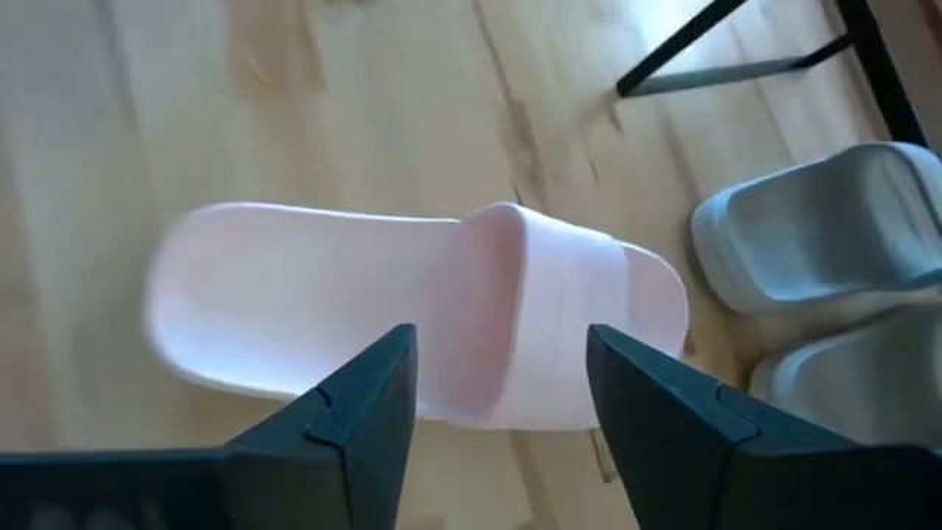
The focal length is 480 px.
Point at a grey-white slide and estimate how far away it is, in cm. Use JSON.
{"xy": [819, 233], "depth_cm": 31.9}
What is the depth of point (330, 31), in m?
0.255
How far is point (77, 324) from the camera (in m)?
0.192
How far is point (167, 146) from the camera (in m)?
0.217
